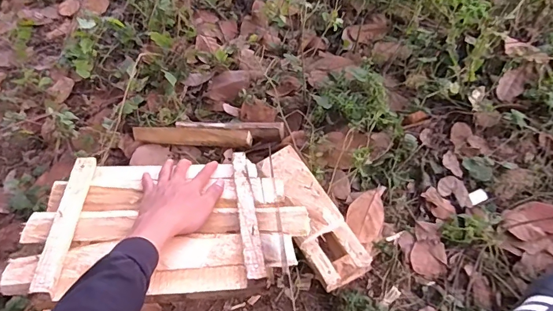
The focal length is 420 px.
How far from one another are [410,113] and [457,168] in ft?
0.481

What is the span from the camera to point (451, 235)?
30.99 inches

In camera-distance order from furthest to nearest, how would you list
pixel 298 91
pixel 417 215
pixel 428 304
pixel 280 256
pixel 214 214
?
1. pixel 298 91
2. pixel 417 215
3. pixel 428 304
4. pixel 214 214
5. pixel 280 256

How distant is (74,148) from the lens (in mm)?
883

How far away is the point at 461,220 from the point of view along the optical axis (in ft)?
2.639

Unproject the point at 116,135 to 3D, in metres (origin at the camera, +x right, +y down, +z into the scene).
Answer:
(-0.357, -0.044, 0.913)

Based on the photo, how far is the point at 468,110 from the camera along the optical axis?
0.907m

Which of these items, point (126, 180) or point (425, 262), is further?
point (425, 262)

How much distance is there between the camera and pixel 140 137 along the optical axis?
0.924 m

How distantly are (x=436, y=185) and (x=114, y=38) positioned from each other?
2.831 ft

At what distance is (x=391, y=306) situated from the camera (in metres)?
0.740

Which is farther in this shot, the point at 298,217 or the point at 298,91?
the point at 298,91

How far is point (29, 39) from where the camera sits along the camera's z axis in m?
1.102

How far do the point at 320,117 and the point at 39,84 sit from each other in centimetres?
65.1

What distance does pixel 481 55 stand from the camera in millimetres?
928

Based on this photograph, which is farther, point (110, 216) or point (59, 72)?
point (59, 72)

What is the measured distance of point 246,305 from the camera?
76.0 centimetres

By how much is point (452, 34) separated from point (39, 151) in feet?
3.137

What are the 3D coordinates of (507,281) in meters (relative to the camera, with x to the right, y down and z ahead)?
(0.394, 0.216, 0.761)

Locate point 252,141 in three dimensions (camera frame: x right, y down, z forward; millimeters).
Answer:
(-52, -29, 885)

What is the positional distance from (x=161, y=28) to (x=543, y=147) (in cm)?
88.7

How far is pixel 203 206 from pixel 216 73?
1.731 ft

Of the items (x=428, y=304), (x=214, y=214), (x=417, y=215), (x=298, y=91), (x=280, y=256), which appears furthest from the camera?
(x=298, y=91)
